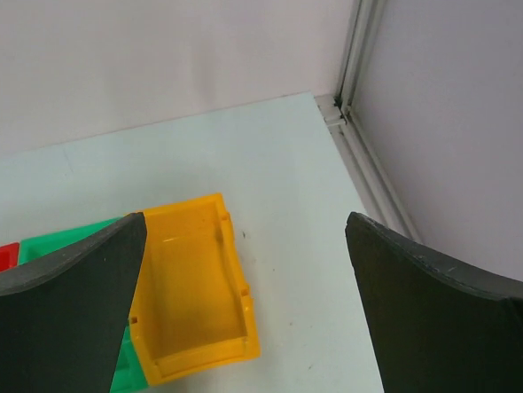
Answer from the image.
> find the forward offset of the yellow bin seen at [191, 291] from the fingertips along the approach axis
roughly 87 mm
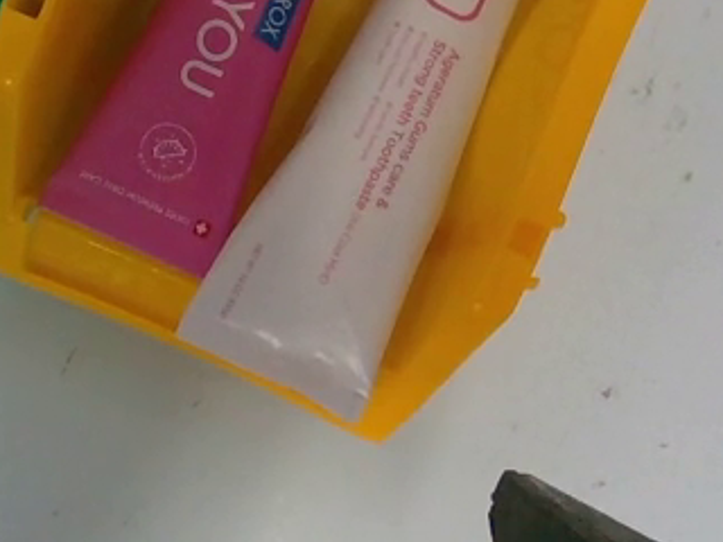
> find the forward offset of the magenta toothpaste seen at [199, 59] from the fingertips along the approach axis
roughly 112 mm
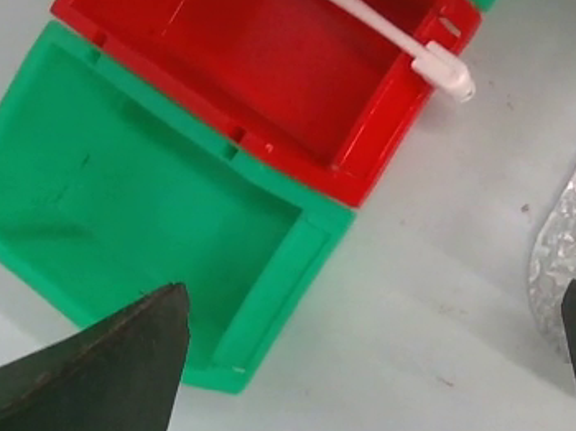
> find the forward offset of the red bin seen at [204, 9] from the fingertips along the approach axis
roughly 260 mm
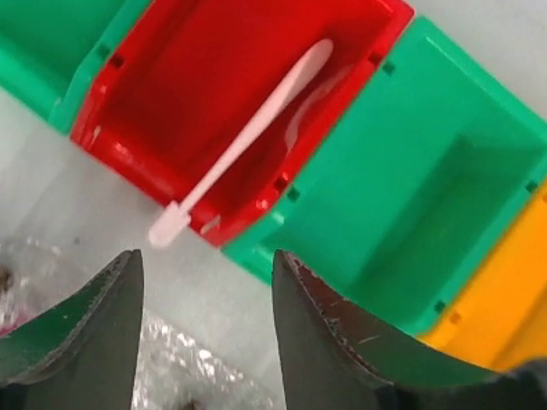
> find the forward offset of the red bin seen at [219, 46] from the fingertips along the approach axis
roughly 240 mm
